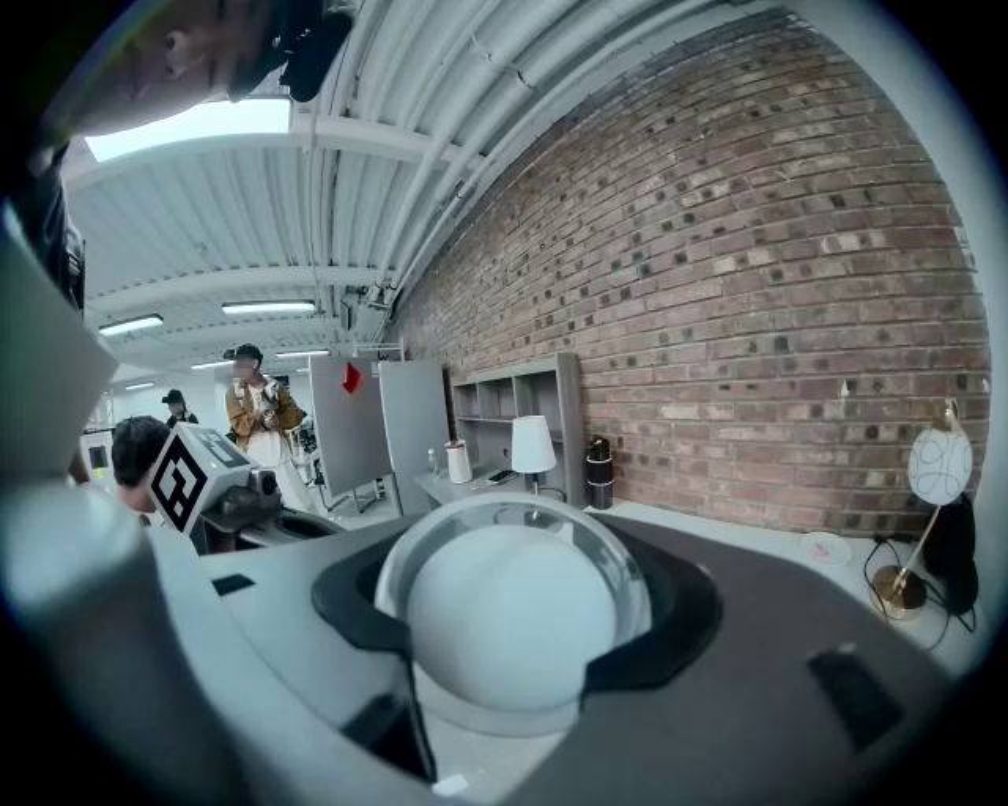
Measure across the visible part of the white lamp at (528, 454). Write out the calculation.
Real size ≈ 13.8 cm
Edge pixels: (512, 454), (553, 454)
Apparent size = 553 - 512 = 41 px
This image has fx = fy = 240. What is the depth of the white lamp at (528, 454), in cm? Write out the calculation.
Distance = focal length * real size / apparent size = 240 * 13.8 / 41 = 80.8 cm
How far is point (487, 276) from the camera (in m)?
1.359
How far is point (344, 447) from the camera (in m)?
1.278
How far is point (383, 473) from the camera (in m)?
1.562
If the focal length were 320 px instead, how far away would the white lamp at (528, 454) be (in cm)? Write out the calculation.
Distance = focal length * real size / apparent size = 320 * 13.8 / 41 = 107.7 cm
